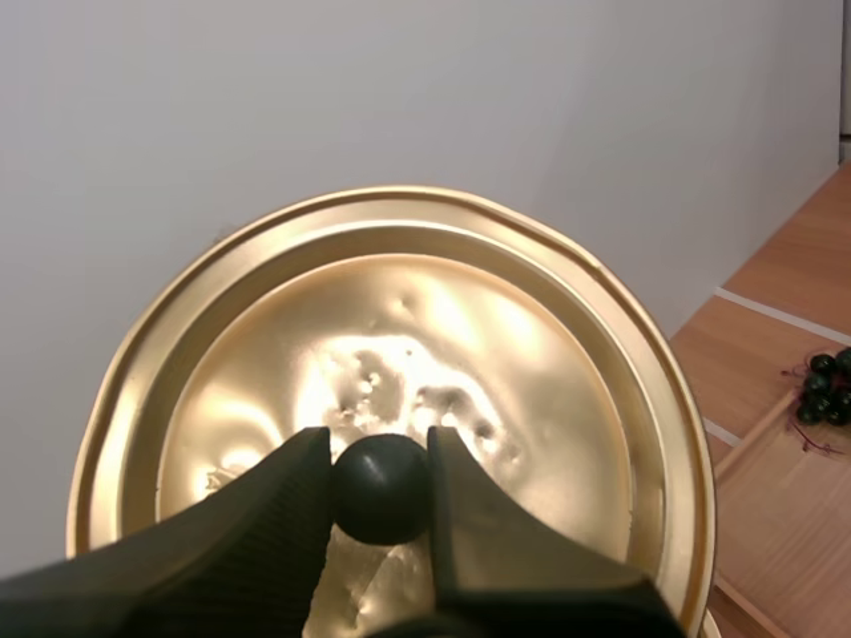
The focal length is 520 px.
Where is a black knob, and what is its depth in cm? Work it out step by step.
Pixel: (382, 492)
Endpoints: (380, 435), (380, 544)
Size in the image = 544 − 435 = 109 px
Actual size ≈ 2.5 cm
Depth = focal length × actual size / size in the image = 520 × 2.5 / 109 = 11.9 cm
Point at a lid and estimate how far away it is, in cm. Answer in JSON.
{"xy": [398, 334], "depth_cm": 14.9}
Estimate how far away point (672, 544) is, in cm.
12.5
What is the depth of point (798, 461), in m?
0.482
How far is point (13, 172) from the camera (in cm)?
24.8
